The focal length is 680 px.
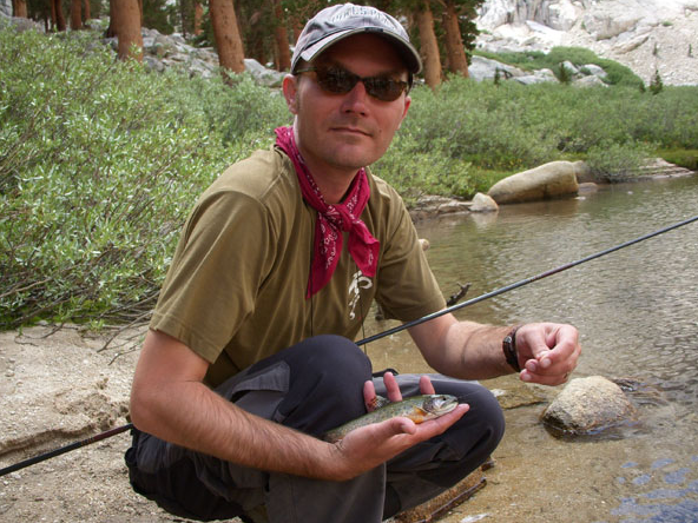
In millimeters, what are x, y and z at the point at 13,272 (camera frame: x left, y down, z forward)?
(2055, 69, 4164)

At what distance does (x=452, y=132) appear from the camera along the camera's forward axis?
18026 millimetres

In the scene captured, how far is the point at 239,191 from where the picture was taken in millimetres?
1846

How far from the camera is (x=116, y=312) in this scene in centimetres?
475

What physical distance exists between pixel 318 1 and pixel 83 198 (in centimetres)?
2090

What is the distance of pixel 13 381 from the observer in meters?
3.21

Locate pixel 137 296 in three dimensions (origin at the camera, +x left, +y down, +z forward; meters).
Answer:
(1.33, 0.22, 4.27)

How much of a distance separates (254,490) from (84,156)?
3985 millimetres

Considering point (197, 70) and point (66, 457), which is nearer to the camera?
point (66, 457)

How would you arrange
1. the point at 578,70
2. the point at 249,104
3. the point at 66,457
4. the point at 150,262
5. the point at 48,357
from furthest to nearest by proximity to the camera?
the point at 578,70, the point at 249,104, the point at 150,262, the point at 48,357, the point at 66,457

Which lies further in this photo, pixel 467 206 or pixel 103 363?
pixel 467 206

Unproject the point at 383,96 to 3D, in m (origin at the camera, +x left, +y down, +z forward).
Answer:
(-0.12, -0.55, 2.26)

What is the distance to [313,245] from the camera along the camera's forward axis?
2.10 meters

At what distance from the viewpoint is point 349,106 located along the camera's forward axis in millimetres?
2197

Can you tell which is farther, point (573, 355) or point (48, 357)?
point (48, 357)

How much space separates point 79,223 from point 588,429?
10.9 feet

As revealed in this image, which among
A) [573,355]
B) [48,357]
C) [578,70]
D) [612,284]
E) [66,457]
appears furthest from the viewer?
[578,70]

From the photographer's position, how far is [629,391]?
4.20 m

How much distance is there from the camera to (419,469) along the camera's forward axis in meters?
2.20

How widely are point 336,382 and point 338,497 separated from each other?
31 centimetres

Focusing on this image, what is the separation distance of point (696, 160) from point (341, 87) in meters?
21.8

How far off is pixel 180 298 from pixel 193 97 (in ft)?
40.0

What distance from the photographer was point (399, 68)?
7.37 feet
